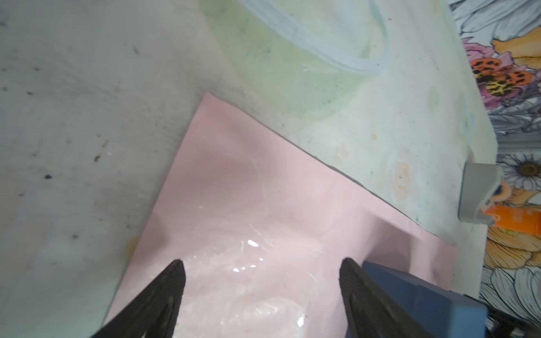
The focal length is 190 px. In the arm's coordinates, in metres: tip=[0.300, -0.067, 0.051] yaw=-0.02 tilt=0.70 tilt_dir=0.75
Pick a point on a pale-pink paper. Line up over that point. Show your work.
Pale-pink paper: pixel (262, 218)
Where the gripper would land: (229, 242)
Gap right in the image ≈ 0.026 m
Gap up in the image ≈ 0.012 m
Image right, in the arm's axes = (cos(yaw), sin(yaw)) = (cos(-0.02), sin(-0.02)) = (1.000, -0.020)
Image up, in the arm's axes = (-sin(yaw), cos(yaw)) = (0.020, 1.000)
Move = gap right · image right + gap up · image up = 0.026 · (1.000, -0.020) + 0.012 · (0.020, 1.000) = (0.026, 0.011) m
New position = tip + move = (0.300, -0.067) + (0.026, 0.011) = (0.326, -0.056) m
Length of the move = √(0.026² + 0.011²) = 0.028 m
Already lined up (within 0.02 m)? 0.028 ≥ 0.02, so no
